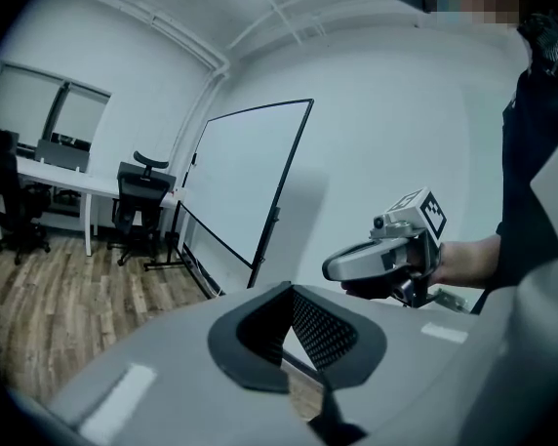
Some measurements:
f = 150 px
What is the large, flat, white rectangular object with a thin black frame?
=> It is a whiteboard.
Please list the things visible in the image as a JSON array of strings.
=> ["whiteboard", "office chairs", "white desk", "wood-look floor", "white walls", "window", "person's arm", "handheld device with a patterned marker", "dark gripper fingers"]
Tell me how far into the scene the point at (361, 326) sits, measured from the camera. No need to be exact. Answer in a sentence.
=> The depth is 5 centimeters.
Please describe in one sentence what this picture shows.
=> The picture shows a bright office seen past a dark gripper, with office furniture on the left and a person holding a handheld device on the right.
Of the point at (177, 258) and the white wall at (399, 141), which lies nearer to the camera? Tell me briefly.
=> The white wall at (399, 141), by the look of it.
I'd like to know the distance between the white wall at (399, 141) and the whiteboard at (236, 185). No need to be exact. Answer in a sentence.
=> The distance is about 91 centimeters.
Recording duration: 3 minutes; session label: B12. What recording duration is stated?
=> The stated recording duration is 3 minutes.
